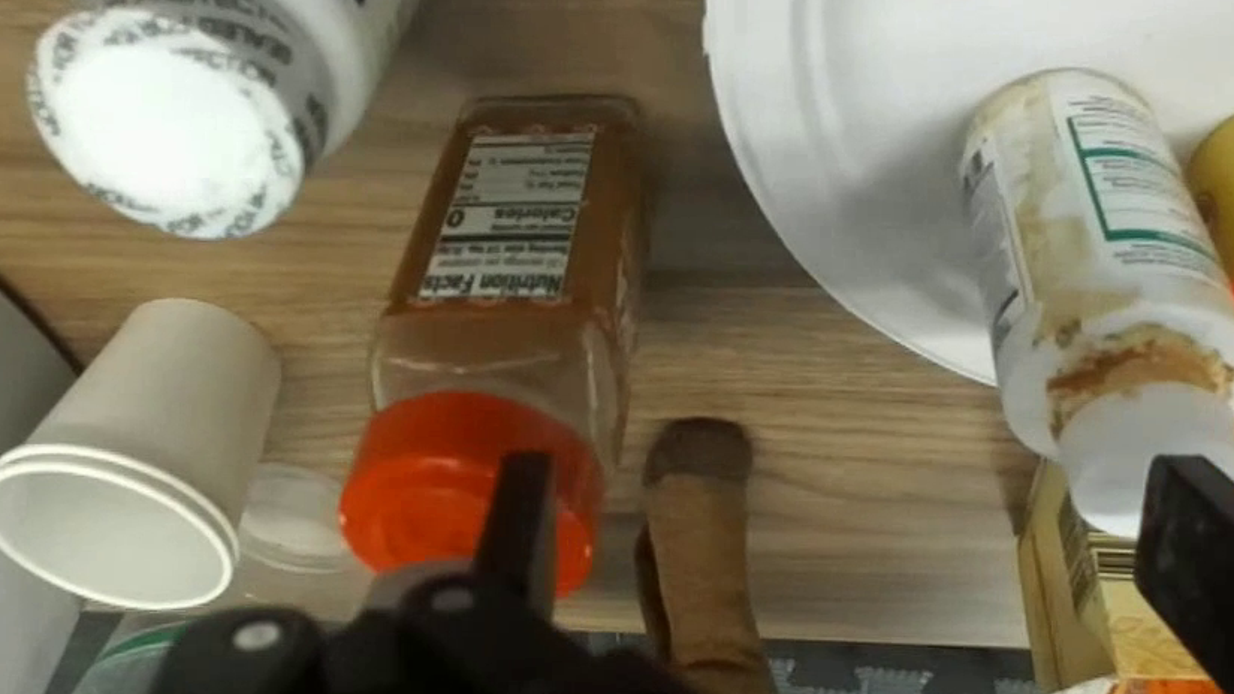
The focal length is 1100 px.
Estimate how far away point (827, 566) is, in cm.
36.5
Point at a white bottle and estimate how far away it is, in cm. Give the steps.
Location: (1128, 368)
Opposite edges: (994, 344), (1213, 250)
Size in the image = sqrt((1213 - 994)^2 + (344 - 250)^2) = 238 px
Real size ≈ 3.9 cm
Depth = focal length * real size / size in the image = 1100 * 3.9 / 238 = 18.0 cm
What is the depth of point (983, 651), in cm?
39.3
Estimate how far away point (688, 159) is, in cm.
25.4
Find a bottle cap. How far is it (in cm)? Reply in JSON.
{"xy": [178, 77], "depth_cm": 15.1}
